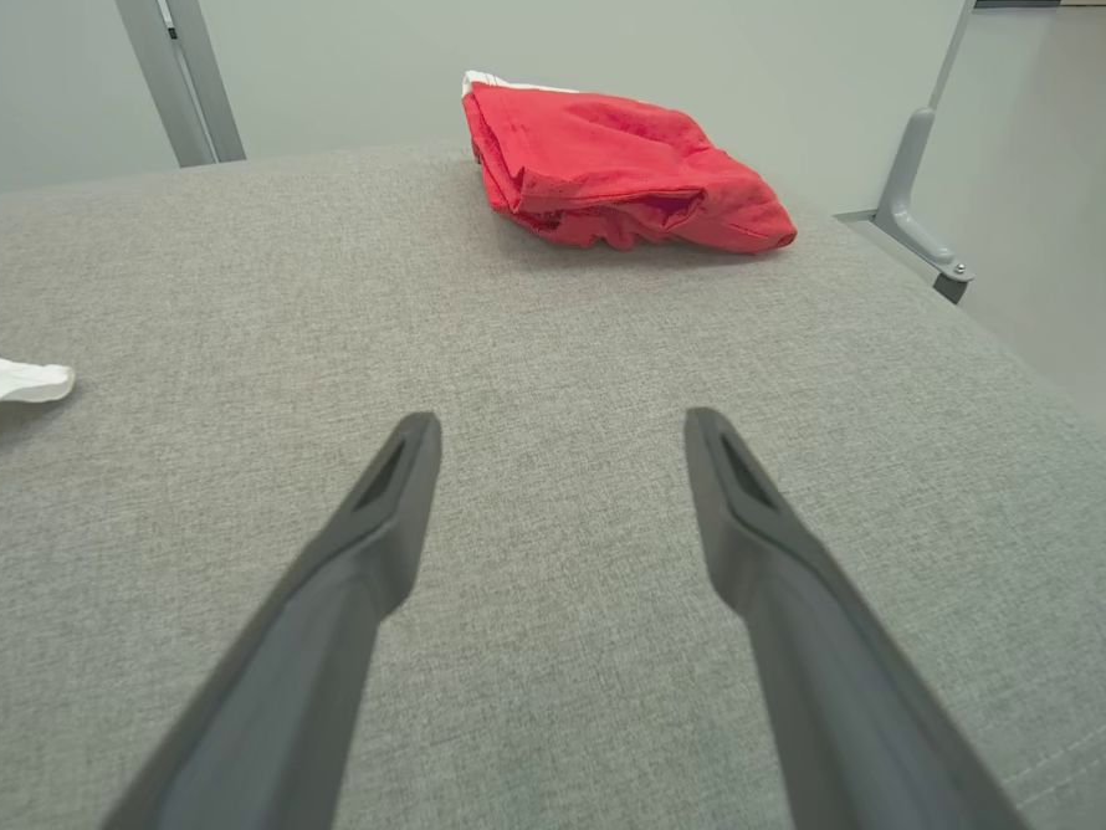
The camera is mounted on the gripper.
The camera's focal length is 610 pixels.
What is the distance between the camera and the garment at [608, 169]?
10.8 inches

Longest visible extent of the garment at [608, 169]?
6.1 inches

